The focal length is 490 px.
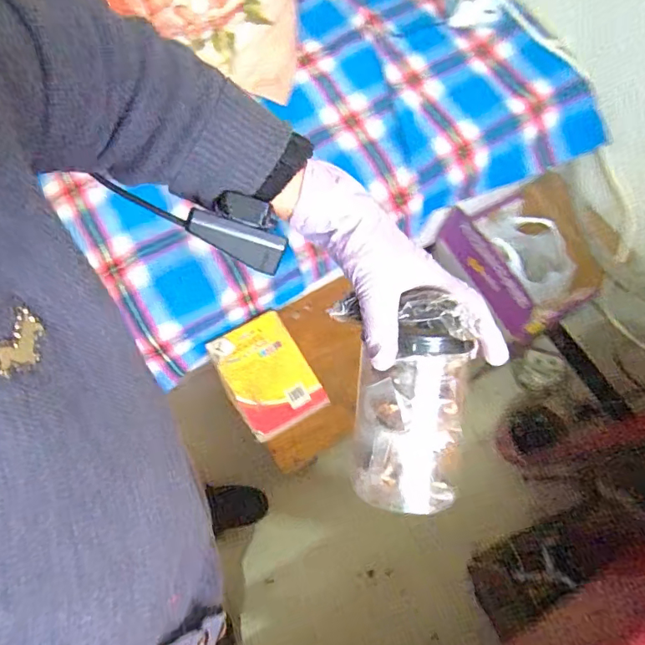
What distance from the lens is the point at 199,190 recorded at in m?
0.336

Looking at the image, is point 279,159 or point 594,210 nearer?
point 279,159

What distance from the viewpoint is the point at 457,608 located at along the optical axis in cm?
103.5

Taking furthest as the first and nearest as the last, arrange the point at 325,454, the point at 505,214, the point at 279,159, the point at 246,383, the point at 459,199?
the point at 325,454 → the point at 505,214 → the point at 459,199 → the point at 246,383 → the point at 279,159

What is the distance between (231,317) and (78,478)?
0.637 metres

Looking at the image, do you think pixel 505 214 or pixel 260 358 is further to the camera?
pixel 505 214

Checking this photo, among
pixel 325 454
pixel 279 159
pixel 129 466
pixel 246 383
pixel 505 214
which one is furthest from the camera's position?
pixel 325 454

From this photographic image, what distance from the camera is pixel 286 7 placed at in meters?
0.782

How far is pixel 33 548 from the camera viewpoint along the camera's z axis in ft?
0.531

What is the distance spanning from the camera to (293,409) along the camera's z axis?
771 mm

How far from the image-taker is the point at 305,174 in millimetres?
333

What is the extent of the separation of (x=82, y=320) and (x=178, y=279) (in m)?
0.551

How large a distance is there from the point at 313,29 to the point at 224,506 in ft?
3.298

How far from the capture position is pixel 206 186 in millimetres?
334

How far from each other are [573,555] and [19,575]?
1115 millimetres

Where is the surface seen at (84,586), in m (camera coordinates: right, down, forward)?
(-0.086, 0.095, 0.175)

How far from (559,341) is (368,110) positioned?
749 mm

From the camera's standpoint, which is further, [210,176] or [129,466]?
[210,176]

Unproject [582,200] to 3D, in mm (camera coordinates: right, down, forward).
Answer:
(523, -244, 975)

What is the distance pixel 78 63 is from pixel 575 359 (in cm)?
120.0

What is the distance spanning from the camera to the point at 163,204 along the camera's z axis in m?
0.747

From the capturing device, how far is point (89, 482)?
181 millimetres

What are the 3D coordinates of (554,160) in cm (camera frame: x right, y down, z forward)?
(41.3, -28.8, 86.5)
